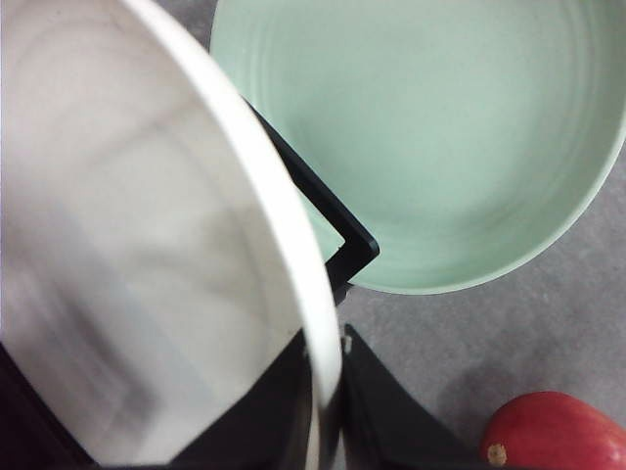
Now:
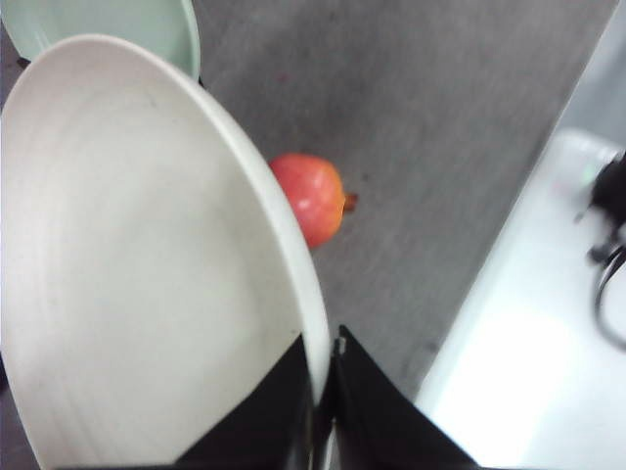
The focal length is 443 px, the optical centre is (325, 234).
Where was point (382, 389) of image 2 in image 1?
on the gripper
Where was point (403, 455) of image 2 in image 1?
on the gripper
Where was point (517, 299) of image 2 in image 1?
out of view
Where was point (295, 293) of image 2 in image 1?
moved
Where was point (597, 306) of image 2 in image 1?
out of view
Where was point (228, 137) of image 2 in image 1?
moved
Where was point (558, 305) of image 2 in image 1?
out of view
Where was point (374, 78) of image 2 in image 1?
out of view
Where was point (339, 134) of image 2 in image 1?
[579, 347]
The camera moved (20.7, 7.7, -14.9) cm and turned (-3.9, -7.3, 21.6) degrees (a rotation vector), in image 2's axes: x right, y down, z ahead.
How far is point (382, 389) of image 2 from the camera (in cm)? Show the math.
Match in image 1: it moves with the camera, so can't triangulate
Depth ≈ 9.1 cm
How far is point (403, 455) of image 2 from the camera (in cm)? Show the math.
Match in image 1: it moves with the camera, so can't triangulate
Depth ≈ 7.0 cm
